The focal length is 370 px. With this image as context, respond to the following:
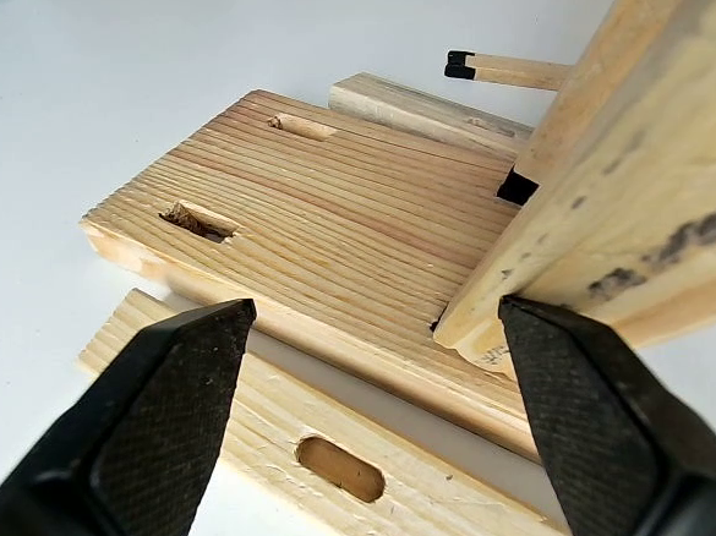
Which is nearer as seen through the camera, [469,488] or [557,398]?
[557,398]

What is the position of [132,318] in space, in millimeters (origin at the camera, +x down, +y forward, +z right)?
(22, 162, -97)

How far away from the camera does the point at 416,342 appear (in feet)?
0.447

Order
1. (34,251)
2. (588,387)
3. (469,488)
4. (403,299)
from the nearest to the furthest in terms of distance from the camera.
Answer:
1. (588,387)
2. (469,488)
3. (403,299)
4. (34,251)

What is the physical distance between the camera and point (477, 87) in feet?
1.000

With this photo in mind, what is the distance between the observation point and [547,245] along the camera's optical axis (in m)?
0.080

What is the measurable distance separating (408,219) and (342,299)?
55 mm

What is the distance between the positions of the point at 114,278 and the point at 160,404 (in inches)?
6.03

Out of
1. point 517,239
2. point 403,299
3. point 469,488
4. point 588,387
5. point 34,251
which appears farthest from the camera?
point 34,251

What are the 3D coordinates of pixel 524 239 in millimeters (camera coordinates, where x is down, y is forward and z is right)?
(-6, 83, 37)

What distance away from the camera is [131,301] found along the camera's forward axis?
0.549ft

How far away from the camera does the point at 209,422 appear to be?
76mm

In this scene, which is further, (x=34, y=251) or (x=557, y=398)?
(x=34, y=251)

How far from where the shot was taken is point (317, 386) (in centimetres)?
13.4

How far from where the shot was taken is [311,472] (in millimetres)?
118

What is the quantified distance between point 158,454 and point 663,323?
103 mm

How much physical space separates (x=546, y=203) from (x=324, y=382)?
0.107 m

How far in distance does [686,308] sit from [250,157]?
192 millimetres

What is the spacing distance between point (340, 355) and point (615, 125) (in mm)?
113

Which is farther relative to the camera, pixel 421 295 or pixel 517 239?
pixel 421 295

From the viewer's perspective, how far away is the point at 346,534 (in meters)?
0.108

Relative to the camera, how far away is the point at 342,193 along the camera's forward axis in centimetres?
18.7

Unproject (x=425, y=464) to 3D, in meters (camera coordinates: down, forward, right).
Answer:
(0.063, 0.117, 0.022)
